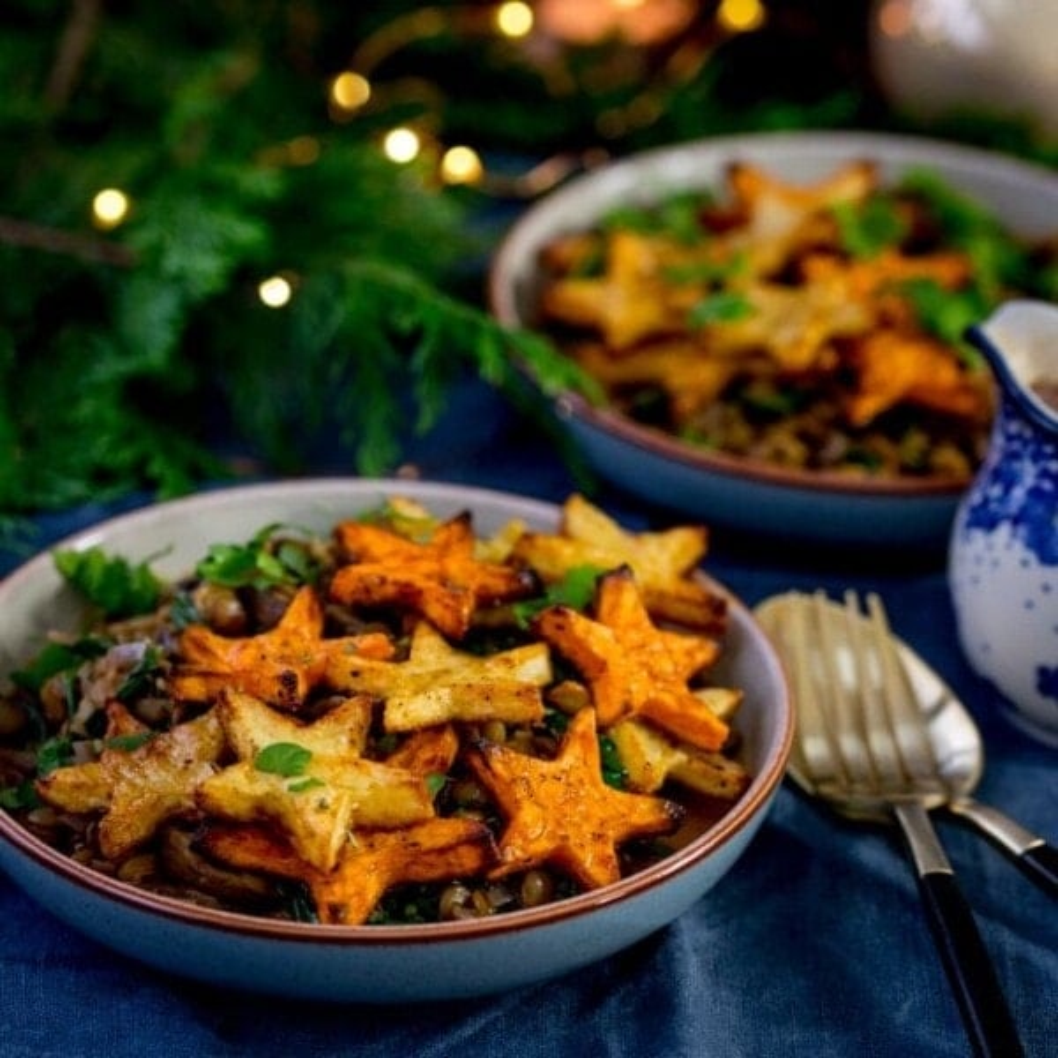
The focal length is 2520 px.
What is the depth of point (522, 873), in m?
0.564
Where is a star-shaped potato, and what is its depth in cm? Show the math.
Position in the image: (364, 861)
Endpoints: (212, 854), (494, 857)
Size in the image = sqrt((494 - 212)^2 + (857 - 854)^2) = 282 px
Real size: about 6.2 cm
Depth = focal length * real size / size in the image = 2520 * 6.2 / 282 = 55.4 cm
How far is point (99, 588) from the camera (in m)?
0.646
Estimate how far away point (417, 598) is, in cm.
61.0
